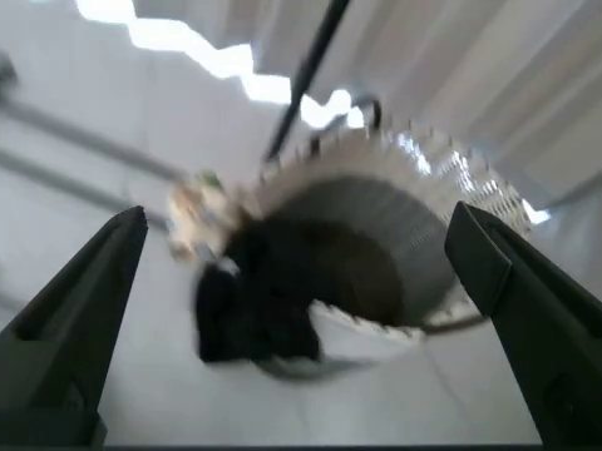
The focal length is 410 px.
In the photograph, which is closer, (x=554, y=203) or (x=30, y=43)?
(x=30, y=43)

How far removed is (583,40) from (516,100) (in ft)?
0.596

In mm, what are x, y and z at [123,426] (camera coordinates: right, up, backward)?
(-326, -370, -714)

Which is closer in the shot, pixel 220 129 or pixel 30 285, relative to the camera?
pixel 30 285

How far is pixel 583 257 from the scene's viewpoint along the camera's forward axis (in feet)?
3.793

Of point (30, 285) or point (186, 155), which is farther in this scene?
point (186, 155)

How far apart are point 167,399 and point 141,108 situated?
0.747 meters

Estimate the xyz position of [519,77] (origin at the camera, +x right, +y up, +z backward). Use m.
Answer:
(0.527, 0.360, -1.025)

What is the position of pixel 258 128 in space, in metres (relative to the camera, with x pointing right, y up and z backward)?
(-0.125, 0.280, -1.166)

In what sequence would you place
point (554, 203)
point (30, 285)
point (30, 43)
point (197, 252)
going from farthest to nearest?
1. point (554, 203)
2. point (30, 43)
3. point (30, 285)
4. point (197, 252)

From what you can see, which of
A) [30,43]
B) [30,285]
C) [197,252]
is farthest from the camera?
[30,43]

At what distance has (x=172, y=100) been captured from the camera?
3.659 feet

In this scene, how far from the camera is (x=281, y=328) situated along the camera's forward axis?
17.49 inches

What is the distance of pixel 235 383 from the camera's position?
2.665 feet

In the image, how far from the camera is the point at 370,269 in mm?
944

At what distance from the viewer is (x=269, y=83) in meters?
1.194

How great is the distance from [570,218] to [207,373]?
1112mm

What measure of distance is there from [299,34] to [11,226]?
83.5 centimetres

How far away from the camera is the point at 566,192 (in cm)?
122.4

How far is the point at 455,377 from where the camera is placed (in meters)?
0.990

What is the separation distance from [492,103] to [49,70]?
117.5 centimetres

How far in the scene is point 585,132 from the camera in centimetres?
108.6

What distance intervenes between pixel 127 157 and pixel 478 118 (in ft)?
3.054
